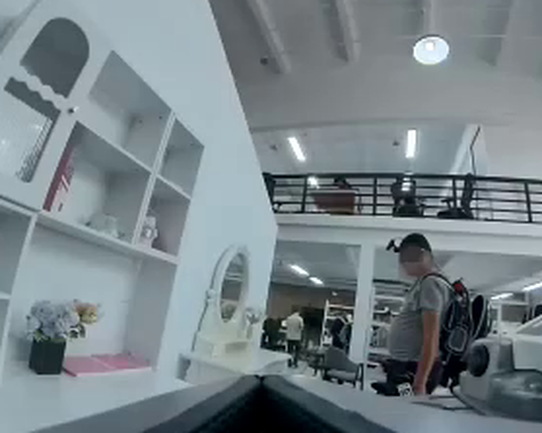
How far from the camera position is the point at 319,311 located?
5.742 m

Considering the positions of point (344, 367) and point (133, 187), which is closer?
point (133, 187)

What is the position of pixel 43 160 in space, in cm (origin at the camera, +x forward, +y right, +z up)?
(69.3, -63.9, 16.8)

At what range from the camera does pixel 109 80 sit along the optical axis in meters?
1.056

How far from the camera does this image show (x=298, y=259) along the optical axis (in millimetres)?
6000

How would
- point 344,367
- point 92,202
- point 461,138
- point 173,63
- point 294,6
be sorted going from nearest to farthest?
1. point 92,202
2. point 173,63
3. point 344,367
4. point 294,6
5. point 461,138

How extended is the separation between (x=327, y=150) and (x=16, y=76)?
21.462 feet

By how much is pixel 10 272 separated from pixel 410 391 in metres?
1.855

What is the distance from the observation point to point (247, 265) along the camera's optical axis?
2.467 m

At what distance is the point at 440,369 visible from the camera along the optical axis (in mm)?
1470

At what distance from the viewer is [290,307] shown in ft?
19.767

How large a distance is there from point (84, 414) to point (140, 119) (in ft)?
3.981

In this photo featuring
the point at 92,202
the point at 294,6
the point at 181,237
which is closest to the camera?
the point at 92,202

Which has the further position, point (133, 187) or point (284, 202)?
point (284, 202)

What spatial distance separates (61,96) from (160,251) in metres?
0.712

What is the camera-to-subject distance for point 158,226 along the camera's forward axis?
137.3cm

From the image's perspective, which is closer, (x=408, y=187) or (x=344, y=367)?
(x=344, y=367)

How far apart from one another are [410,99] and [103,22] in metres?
5.509

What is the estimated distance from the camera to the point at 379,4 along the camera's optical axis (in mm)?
4541

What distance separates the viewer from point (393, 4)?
4.476 m

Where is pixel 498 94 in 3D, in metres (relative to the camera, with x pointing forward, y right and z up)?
(4.651, 4.328, 2.368)

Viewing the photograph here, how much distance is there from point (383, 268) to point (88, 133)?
192.80 inches

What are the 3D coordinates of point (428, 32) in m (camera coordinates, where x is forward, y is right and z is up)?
(4.511, 2.838, 3.335)
